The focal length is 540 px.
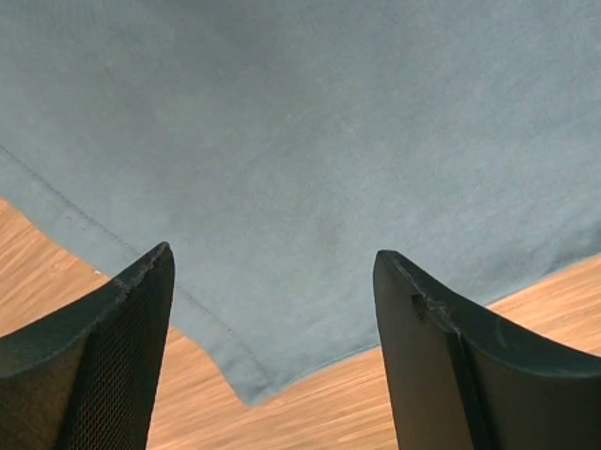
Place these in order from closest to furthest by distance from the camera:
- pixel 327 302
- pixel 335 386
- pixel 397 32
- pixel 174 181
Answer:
pixel 397 32, pixel 174 181, pixel 327 302, pixel 335 386

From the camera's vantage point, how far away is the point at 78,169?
0.209 m

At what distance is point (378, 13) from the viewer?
155 mm

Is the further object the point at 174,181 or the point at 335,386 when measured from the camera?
the point at 335,386

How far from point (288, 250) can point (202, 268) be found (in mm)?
42

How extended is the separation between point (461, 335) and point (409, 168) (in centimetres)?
11.2

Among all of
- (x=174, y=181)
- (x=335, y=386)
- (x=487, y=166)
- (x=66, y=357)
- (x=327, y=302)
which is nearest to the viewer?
(x=66, y=357)

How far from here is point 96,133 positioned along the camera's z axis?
19.6 cm

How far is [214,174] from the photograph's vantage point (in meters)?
0.203

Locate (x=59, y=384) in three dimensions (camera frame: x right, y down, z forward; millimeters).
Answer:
(-32, 21, 72)

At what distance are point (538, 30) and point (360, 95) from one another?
0.055 m

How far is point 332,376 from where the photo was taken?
28.6 cm

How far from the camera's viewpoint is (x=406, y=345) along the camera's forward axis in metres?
0.116

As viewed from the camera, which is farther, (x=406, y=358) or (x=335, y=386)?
(x=335, y=386)

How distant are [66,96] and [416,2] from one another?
0.403ft

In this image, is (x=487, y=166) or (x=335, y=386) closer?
(x=487, y=166)

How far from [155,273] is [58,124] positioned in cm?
10.1

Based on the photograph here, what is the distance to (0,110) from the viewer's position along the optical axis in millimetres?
193

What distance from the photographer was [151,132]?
19.3 centimetres

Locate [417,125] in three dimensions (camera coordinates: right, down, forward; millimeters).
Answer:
(39, -33, 179)

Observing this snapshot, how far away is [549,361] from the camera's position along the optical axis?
0.072 m

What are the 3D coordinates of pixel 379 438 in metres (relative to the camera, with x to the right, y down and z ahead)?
(0.046, 0.125, 0.324)
